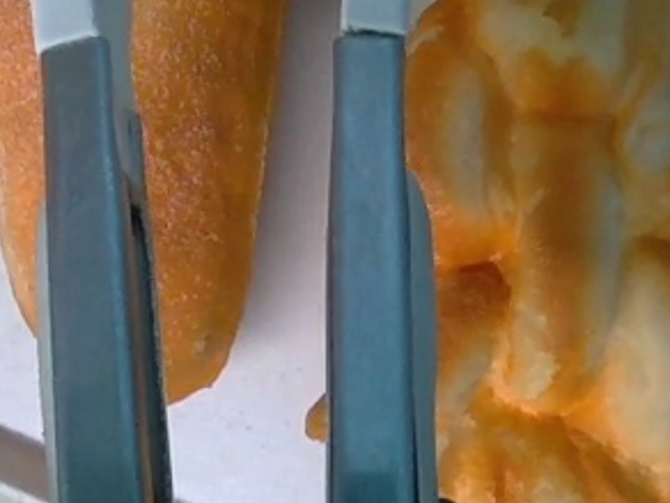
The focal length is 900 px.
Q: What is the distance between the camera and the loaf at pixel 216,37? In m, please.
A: It's roughly 0.148 meters from the lens.
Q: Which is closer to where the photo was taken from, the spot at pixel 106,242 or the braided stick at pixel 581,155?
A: The spot at pixel 106,242 is in front.
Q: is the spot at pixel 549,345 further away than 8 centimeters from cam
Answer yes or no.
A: yes
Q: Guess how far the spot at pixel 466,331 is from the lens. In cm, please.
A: 16.6 centimeters, roughly.
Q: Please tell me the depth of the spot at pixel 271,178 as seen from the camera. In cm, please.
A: 19.4 centimeters or so.
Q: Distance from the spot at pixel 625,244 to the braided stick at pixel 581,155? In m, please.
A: ~0.018 meters
